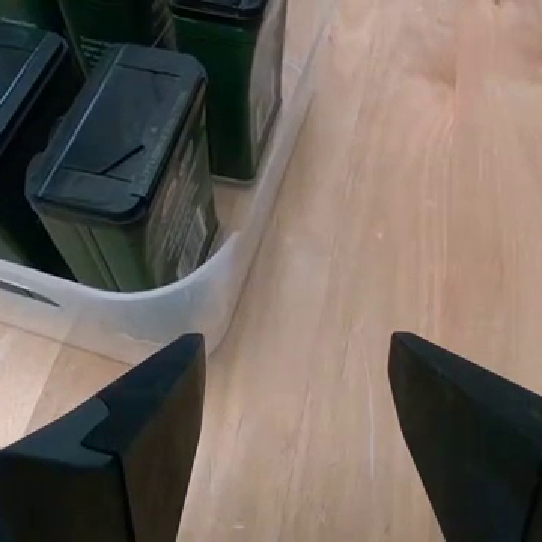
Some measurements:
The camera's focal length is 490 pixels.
The lid at <95, 173> — left of the gripper or not? Write 1 for yes and 0 for no.

1

Would the lid at <95, 173> remain out ahead of the end effector after it moves 9 millimetres forward? Write 1 for yes and 0 for no.

1

Give the up/down error between the gripper's forward axis and the lid at <95, 173>, measured in the wrist camera view. (in mm) Tell me briefly.

Approximately 39 millimetres up.

